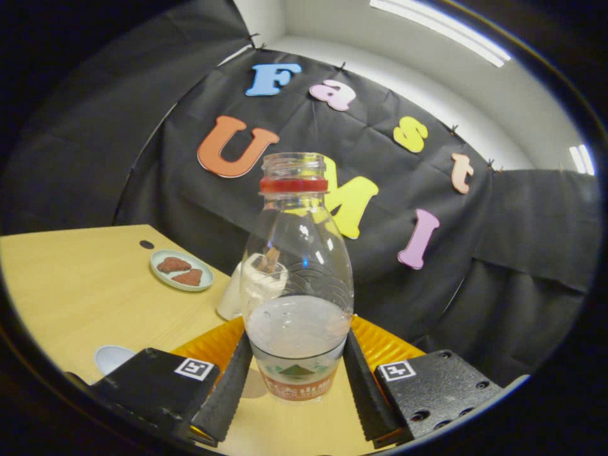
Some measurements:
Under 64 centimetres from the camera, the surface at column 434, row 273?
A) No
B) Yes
A
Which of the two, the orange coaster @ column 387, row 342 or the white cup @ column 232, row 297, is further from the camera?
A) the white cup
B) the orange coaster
A
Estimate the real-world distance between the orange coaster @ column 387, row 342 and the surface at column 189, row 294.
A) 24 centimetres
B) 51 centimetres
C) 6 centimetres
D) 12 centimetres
B
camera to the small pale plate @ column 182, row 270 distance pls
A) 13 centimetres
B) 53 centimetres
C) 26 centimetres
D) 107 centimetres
B
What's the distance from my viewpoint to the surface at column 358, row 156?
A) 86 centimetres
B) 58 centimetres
A
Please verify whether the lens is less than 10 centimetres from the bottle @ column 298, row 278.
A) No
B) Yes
B
